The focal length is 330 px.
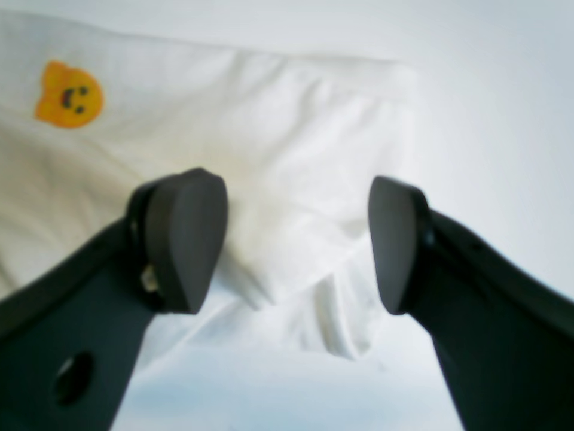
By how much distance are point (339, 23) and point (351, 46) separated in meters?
0.016

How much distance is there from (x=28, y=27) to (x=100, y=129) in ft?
0.238

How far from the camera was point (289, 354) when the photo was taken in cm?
20.2

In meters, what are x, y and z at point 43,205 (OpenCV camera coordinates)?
(-0.136, -0.006, 0.184)

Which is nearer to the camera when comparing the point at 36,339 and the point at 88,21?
the point at 36,339

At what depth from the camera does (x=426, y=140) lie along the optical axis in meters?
0.207

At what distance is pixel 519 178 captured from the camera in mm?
211

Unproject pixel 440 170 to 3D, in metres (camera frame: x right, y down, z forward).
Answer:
(0.098, -0.029, 0.208)

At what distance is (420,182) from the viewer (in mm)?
207

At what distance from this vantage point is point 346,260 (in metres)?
0.200

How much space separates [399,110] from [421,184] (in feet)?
0.159

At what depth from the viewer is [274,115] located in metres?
0.195

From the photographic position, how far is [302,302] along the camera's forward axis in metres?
0.200

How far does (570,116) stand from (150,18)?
0.899ft

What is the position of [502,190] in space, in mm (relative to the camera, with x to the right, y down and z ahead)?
(140, -16, 210)

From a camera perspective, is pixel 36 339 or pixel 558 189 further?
pixel 558 189

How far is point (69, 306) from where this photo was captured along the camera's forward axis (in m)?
0.061

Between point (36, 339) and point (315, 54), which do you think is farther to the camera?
point (315, 54)

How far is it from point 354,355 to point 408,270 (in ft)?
0.467

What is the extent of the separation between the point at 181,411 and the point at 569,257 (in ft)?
0.875

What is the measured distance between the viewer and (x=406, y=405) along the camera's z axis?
0.209 m
